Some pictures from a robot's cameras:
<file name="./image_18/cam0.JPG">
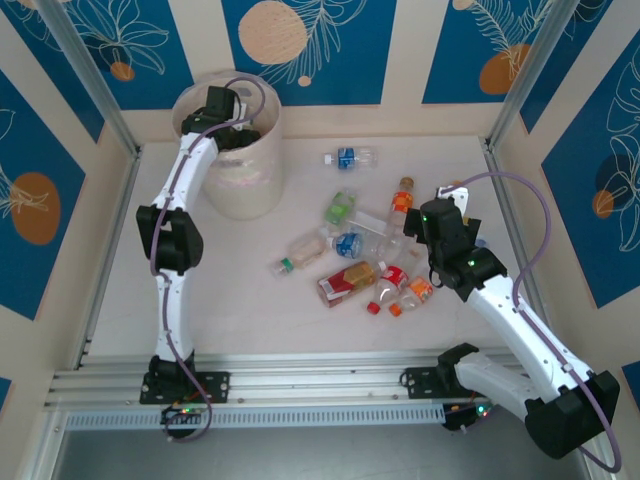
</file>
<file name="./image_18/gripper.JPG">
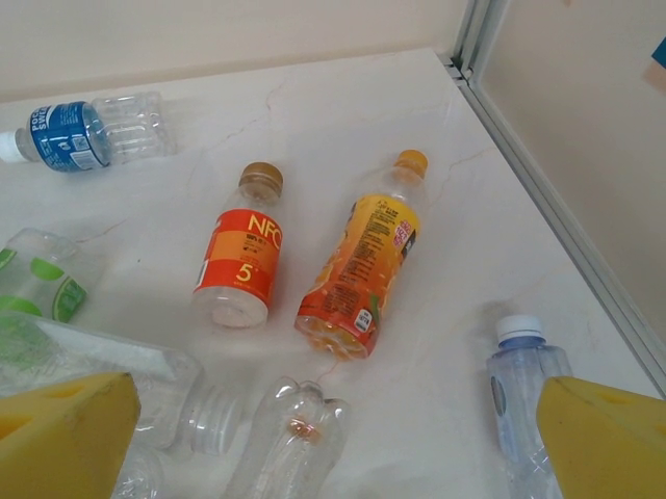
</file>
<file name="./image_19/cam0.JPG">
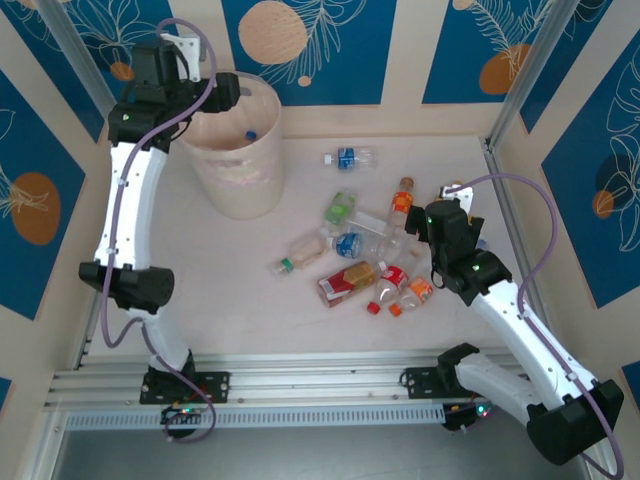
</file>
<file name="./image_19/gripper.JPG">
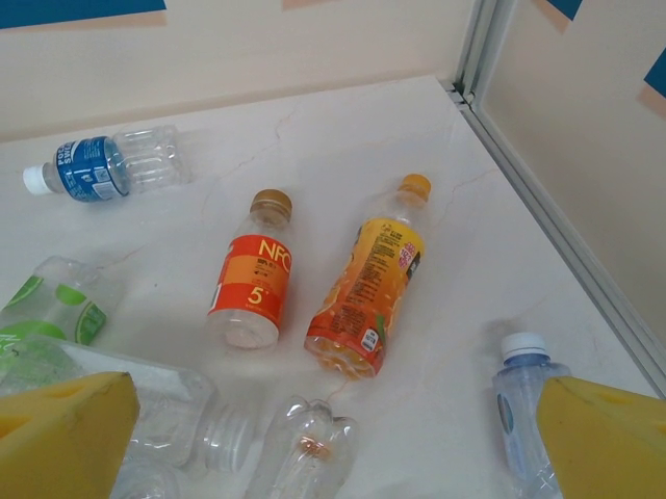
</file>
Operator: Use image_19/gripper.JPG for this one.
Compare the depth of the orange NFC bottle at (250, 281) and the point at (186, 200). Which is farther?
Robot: the point at (186, 200)
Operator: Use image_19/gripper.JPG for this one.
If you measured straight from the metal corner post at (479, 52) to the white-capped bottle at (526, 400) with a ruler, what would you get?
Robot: 18.7 inches
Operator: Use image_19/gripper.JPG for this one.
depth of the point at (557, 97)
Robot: 18.4 inches
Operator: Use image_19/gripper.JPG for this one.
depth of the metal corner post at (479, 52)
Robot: 22.1 inches
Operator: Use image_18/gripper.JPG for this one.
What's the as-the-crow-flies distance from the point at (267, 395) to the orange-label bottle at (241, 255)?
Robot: 4.1 inches
